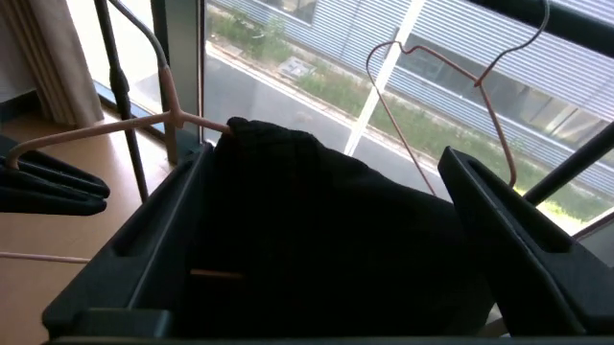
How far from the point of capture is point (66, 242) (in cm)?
114.2

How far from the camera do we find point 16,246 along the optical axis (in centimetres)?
109.0

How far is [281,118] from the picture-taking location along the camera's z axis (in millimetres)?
1273

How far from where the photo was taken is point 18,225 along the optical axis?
1.14 metres
